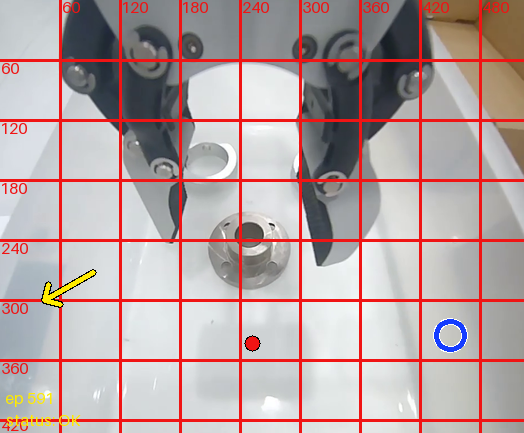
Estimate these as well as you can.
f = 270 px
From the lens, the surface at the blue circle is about 6.6 inches away.
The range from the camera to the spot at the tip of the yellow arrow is 6.4 inches.
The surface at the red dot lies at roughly 6.3 inches from the camera.
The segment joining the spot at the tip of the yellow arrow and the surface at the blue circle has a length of 10.5 inches.
